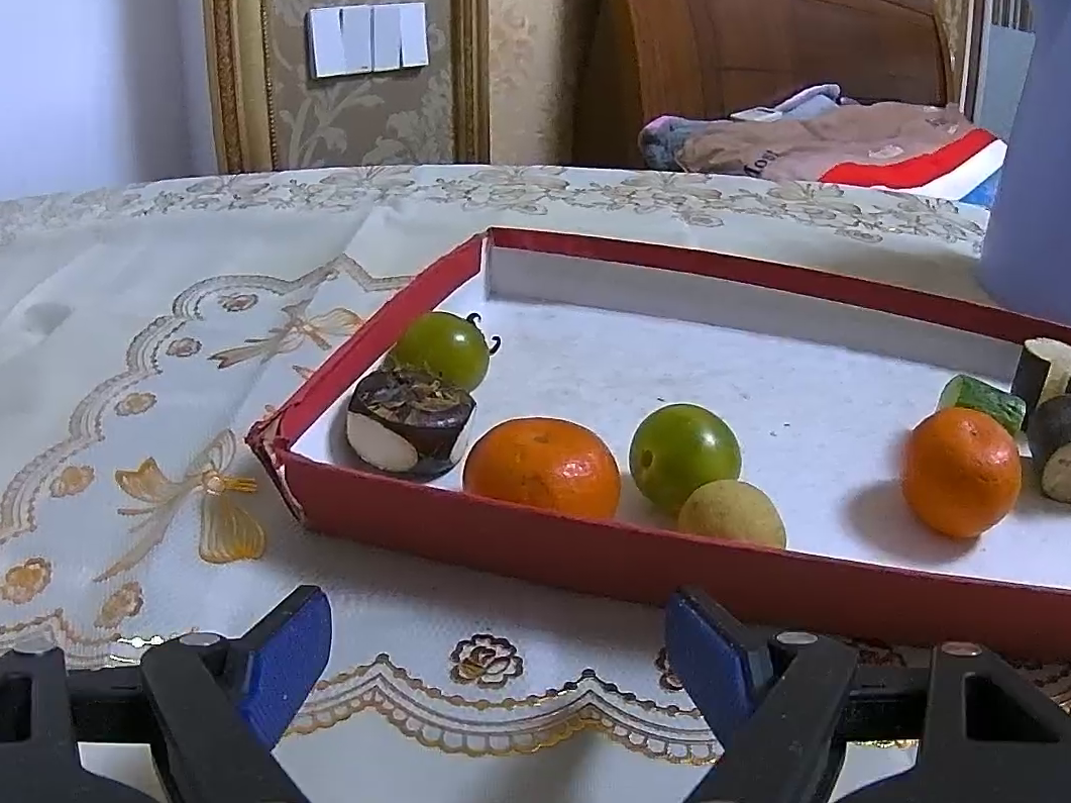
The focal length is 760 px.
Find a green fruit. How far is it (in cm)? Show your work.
Position in the image: (443, 349)
Edge pixels: (404, 332), (489, 362)
Size in pixels = √((489 - 404)² + (362 - 332)²) = 90 px
Actual size ≈ 3.3 cm
Depth = focal length × actual size / size in pixels = 760 × 3.3 / 90 = 27.9 cm
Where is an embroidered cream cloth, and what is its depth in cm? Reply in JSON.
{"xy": [52, 404], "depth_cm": 28.8}
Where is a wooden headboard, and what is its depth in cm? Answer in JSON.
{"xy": [760, 40], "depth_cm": 132.0}
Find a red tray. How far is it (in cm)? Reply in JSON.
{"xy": [709, 566], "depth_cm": 18.0}
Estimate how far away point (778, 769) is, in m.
0.07
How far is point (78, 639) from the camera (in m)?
0.18
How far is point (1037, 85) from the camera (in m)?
0.34
